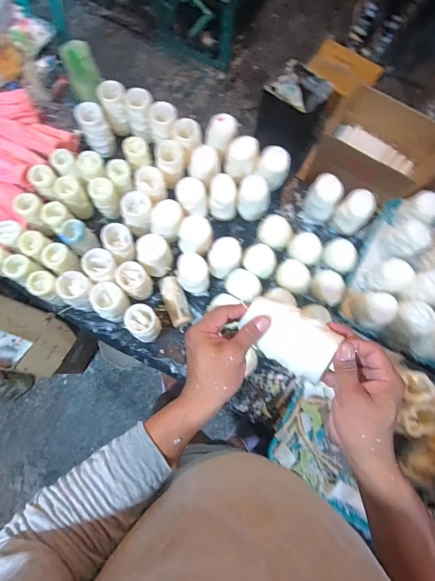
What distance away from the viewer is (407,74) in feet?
5.59

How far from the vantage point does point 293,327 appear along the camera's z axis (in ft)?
1.28

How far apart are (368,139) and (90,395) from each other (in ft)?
5.00

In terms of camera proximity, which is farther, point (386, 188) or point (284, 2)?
point (284, 2)

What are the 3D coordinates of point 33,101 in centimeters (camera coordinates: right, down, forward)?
(-44.8, -46.0, 76.2)

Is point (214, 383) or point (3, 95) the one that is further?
point (3, 95)

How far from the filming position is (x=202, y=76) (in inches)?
68.88

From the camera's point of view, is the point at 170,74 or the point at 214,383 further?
the point at 170,74

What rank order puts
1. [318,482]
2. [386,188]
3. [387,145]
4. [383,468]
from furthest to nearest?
1. [387,145]
2. [386,188]
3. [318,482]
4. [383,468]

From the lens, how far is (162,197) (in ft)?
2.33

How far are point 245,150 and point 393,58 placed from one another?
1628 millimetres

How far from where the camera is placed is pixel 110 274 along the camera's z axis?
0.65m

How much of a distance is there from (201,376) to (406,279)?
535 mm

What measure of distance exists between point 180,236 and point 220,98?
1424mm

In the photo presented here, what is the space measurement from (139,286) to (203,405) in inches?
13.84

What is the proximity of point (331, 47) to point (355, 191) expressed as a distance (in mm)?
1368

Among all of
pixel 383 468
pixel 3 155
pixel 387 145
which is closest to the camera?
pixel 383 468

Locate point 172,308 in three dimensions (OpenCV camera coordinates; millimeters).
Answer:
(-99, 39, 693)

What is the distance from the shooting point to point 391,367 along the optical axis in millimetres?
336

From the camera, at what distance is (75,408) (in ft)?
4.25

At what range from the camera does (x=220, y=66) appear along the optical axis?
5.521ft

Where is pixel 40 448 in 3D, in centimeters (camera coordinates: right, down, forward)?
(-71.0, 63.4, 125.8)

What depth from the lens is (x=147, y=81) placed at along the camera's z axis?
1795mm
